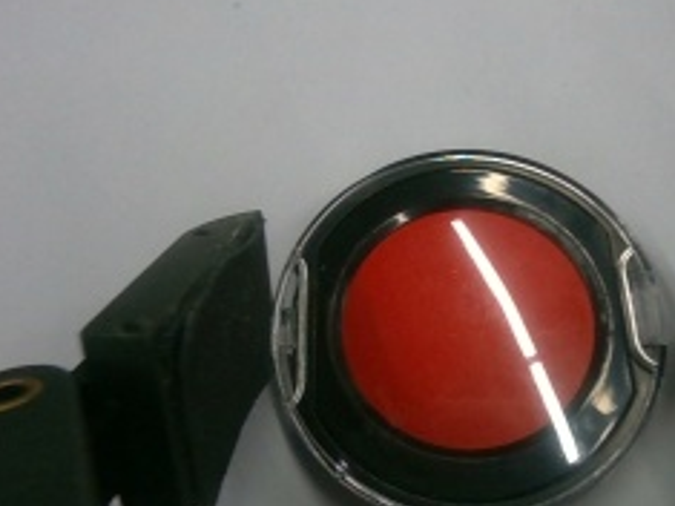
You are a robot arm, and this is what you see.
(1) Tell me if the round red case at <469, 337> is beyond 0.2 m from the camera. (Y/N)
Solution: N
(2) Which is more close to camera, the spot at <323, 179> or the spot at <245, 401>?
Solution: spot at <245, 401>
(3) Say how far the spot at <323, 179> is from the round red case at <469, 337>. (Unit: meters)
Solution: 0.043
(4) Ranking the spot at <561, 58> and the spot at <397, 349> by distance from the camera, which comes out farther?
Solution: spot at <561, 58>
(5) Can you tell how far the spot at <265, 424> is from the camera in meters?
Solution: 0.103
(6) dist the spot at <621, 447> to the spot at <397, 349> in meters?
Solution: 0.037
